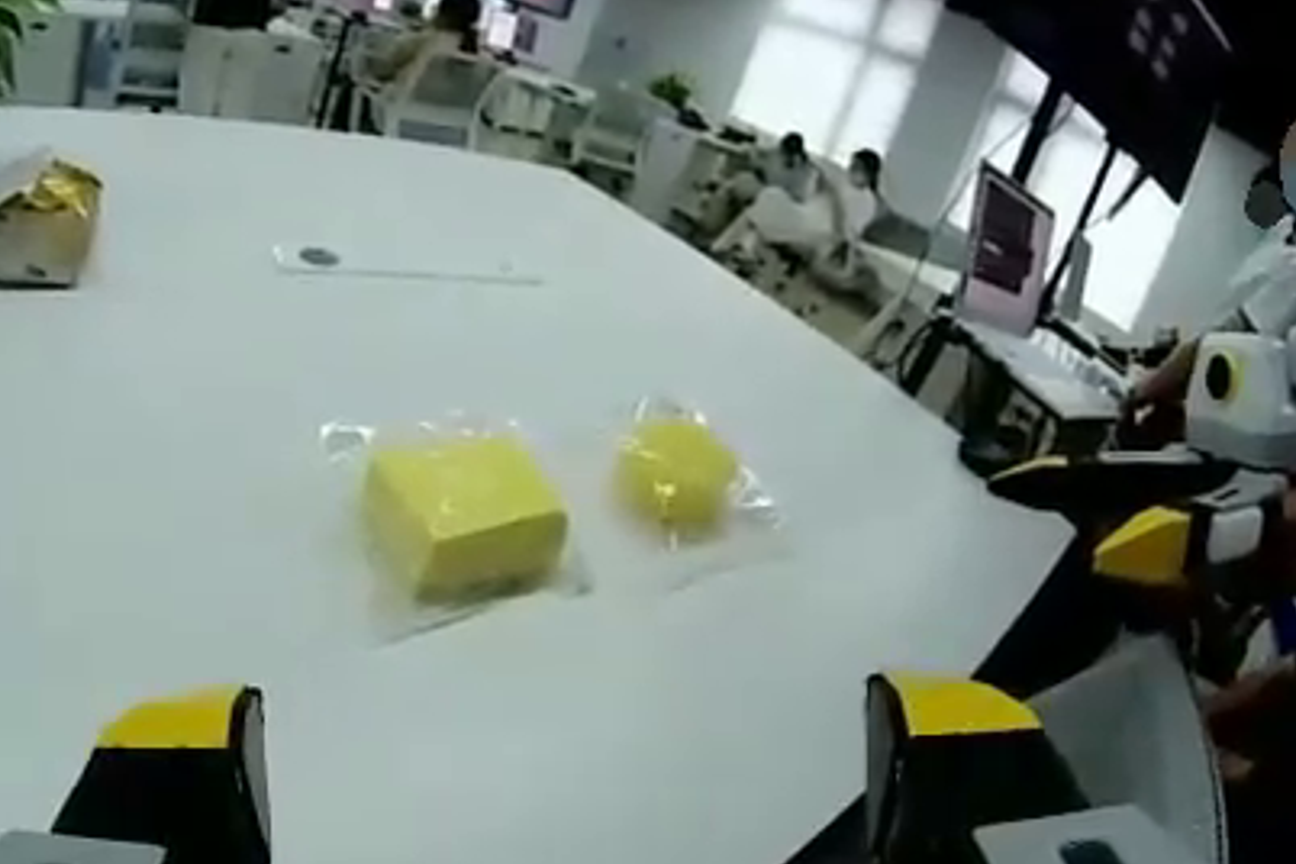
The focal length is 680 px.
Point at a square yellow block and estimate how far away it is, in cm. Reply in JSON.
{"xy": [465, 517], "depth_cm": 31.7}
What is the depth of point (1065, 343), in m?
1.423
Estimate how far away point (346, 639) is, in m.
0.275
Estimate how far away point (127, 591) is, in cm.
24.6
